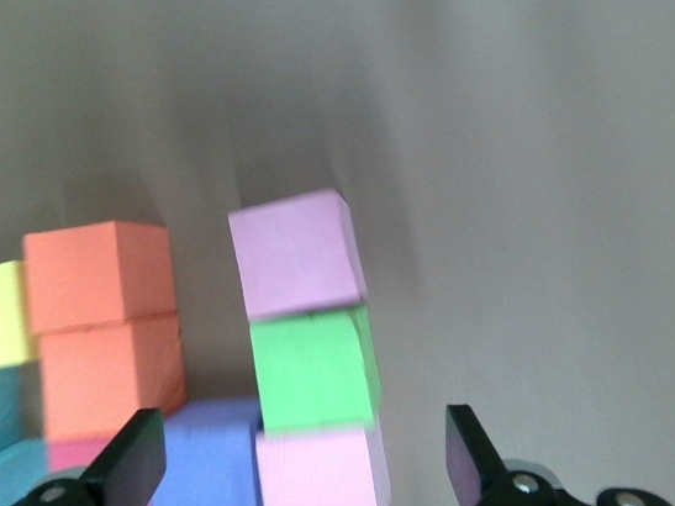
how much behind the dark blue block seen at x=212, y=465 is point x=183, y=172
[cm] 8.0
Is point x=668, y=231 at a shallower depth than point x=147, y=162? Yes.
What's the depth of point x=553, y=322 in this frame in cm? 29.5
